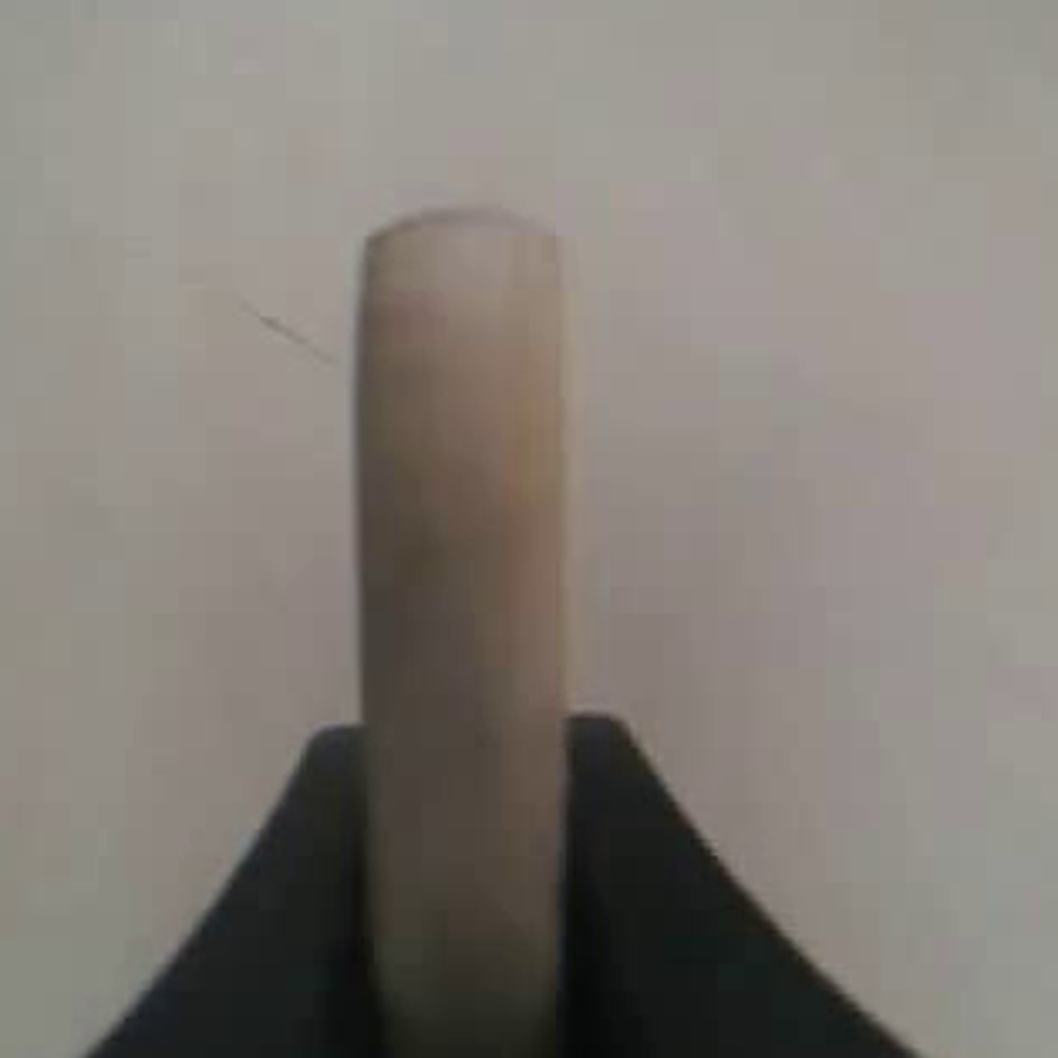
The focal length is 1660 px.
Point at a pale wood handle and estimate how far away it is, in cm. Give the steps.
Pixel: (459, 308)
Edges: (364, 737), (562, 735)
Span in pixels = sqrt((562 - 364)^2 + (737 - 735)^2) = 198 px
Physical span ≈ 1.0 cm
Distance = focal length * physical span / span in pixels = 1660 * 1.0 / 198 = 8.4 cm
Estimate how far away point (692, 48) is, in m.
0.58
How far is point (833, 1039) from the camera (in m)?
0.08
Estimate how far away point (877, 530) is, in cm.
36.8
